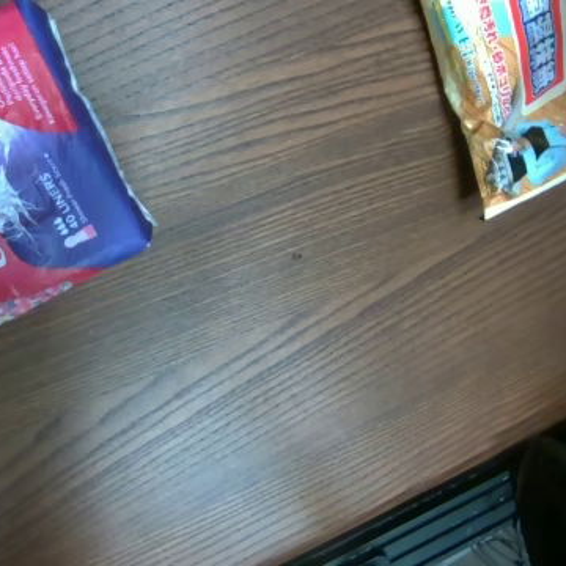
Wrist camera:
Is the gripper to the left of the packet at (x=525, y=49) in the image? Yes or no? Yes
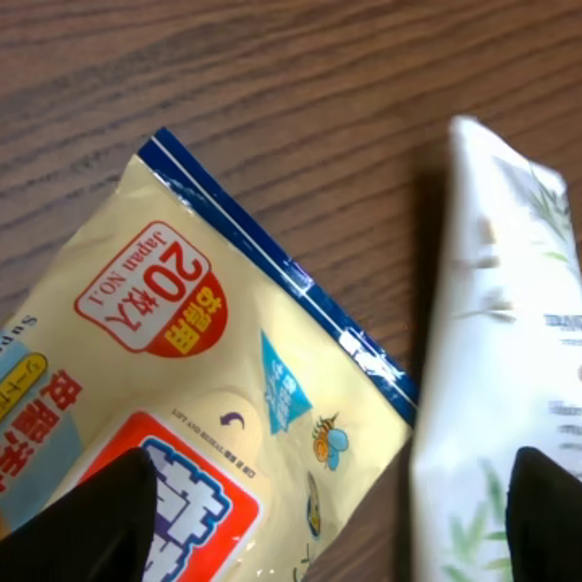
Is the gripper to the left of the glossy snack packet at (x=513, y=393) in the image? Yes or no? Yes
